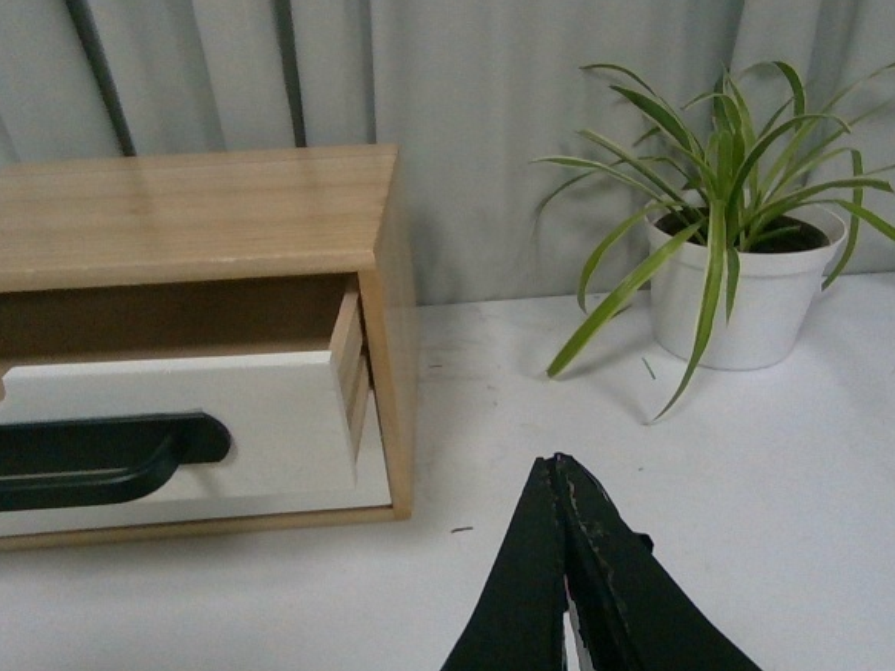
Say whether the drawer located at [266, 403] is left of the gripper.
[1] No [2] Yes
[2] Yes
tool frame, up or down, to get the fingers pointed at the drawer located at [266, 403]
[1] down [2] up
[1] down
